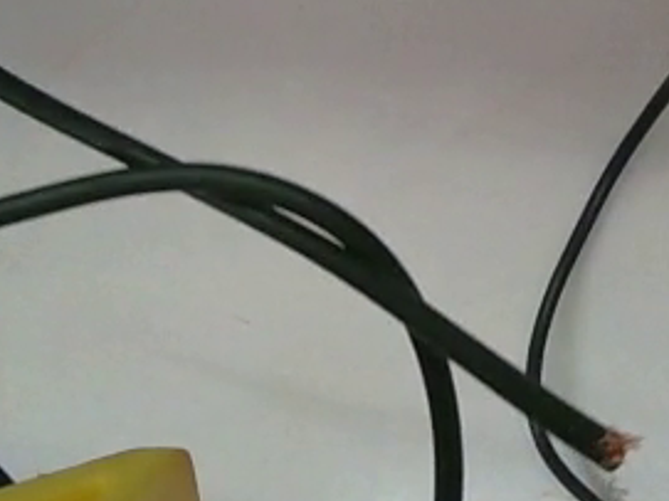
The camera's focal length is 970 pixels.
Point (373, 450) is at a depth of 0.22 m.
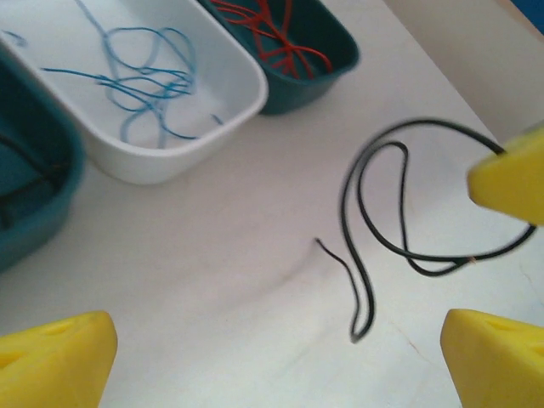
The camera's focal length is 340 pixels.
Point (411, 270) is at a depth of 0.36 m.
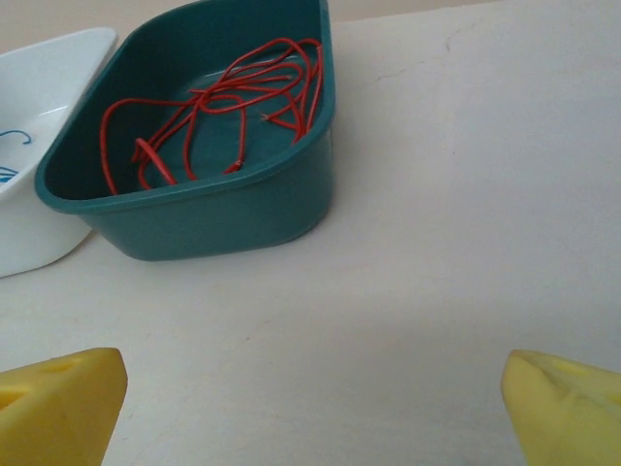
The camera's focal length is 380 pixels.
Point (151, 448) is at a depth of 0.16 m.
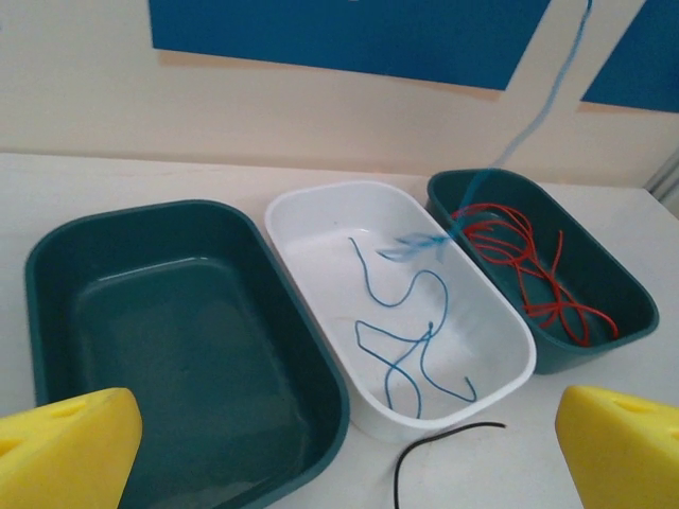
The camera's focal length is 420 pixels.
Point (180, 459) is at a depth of 0.27 m.
